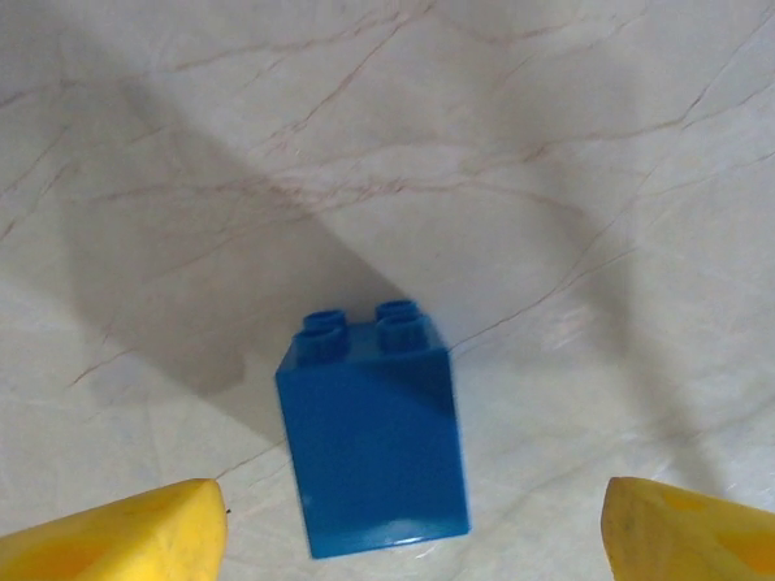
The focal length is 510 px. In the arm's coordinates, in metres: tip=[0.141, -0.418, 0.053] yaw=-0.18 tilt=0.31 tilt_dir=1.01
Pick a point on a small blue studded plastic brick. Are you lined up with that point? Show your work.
Small blue studded plastic brick: at (366, 389)
Where the gripper would land: (411, 499)
Error right in the image ≈ -0.008 m
Error up in the image ≈ 0.022 m
Image right, in the arm's axes = (cos(yaw), sin(yaw)) = (cos(-0.18), sin(-0.18)) = (0.984, -0.179)
Image up, in the arm's axes = (-sin(yaw), cos(yaw)) = (0.179, 0.984)
Move = error right * image right + error up * image up = -0.008 * (0.984, -0.179) + 0.022 * (0.179, 0.984) = (-0.004, 0.023) m
New position = tip + move = (0.141, -0.418) + (-0.004, 0.023) = (0.137, -0.395) m
Length of the move = sqrt((-0.004)^2 + 0.023^2) = 0.023 m
Lined up (within 0.02 m)? 0.023 >= 0.02, so no
